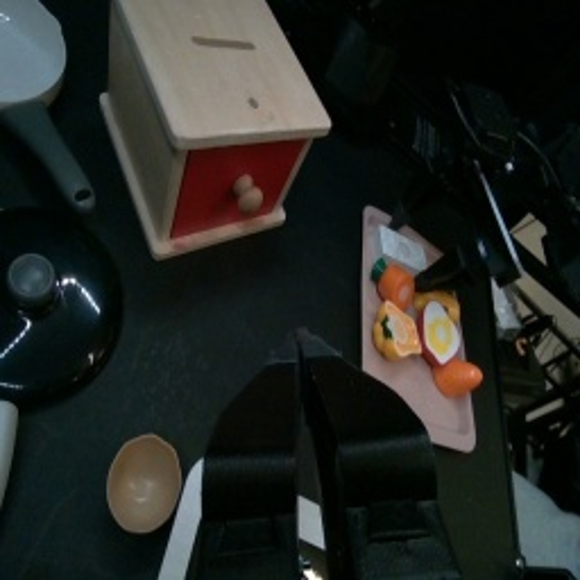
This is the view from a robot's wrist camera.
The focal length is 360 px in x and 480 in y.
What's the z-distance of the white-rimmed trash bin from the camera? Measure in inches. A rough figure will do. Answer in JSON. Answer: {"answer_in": null}
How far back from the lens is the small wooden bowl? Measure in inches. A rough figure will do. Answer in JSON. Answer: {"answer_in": 9}
